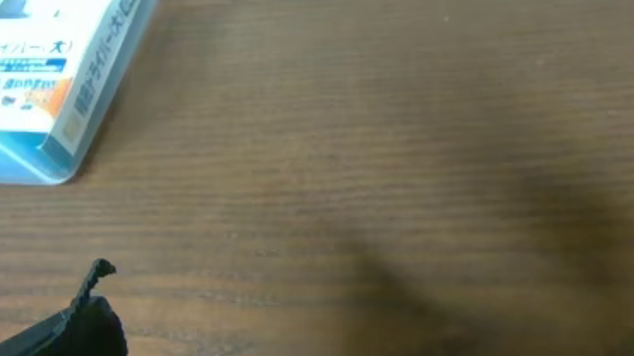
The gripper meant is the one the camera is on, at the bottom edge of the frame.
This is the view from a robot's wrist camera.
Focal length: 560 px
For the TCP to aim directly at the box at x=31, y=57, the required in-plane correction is 15.8 cm left and 0.2 cm up.
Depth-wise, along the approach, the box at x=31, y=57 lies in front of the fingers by 16.6 cm.
